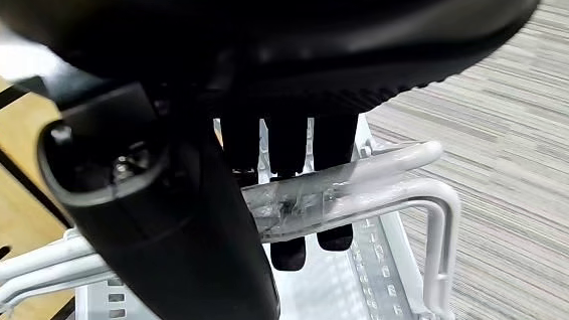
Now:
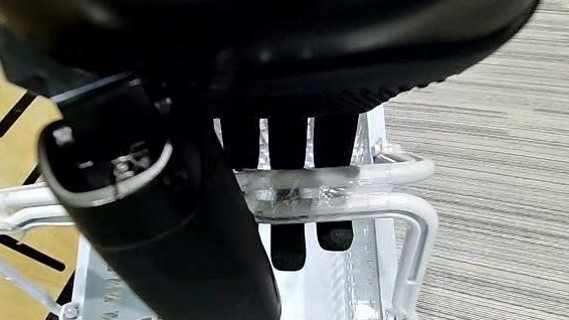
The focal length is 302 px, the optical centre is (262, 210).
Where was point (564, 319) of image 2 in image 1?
out of view
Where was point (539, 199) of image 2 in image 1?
out of view
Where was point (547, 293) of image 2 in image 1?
out of view
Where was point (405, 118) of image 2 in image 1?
[484, 203]
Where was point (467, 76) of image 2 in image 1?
[564, 179]
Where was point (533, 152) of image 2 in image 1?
out of view
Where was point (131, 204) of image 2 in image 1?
on the gripper
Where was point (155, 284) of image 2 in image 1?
on the gripper
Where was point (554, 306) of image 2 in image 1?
out of view
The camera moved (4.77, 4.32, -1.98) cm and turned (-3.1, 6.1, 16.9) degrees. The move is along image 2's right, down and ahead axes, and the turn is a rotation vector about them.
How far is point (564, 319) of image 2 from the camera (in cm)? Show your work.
In image 1: out of view, so can't triangulate
Depth by eye ≈ 51.2 cm
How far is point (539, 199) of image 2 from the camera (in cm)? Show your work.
In image 1: out of view, so can't triangulate
Depth by eye ≈ 62.8 cm
